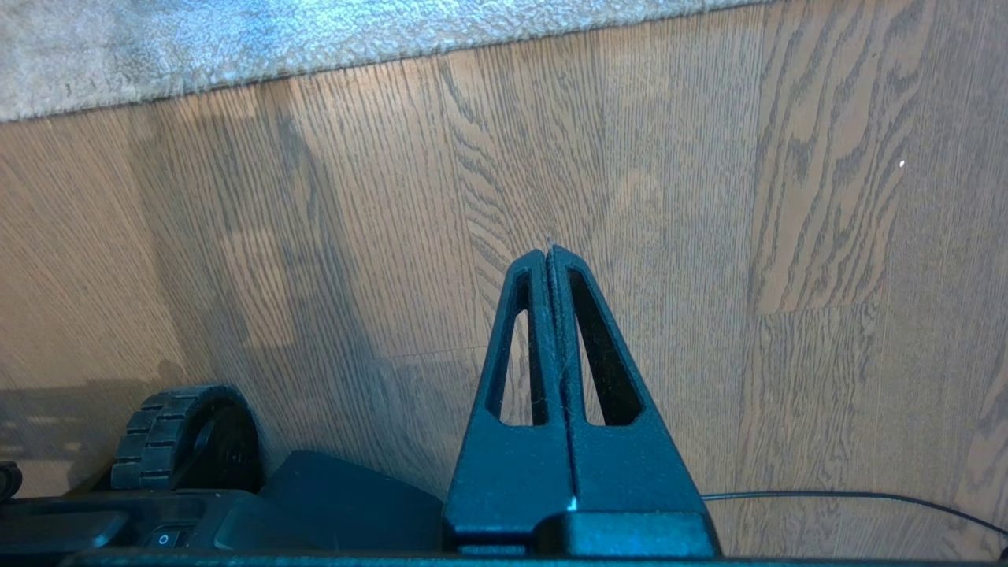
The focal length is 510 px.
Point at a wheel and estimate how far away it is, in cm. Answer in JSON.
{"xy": [187, 447], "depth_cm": 43.8}
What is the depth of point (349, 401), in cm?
53.8
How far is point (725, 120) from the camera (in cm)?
41.0
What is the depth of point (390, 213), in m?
0.452
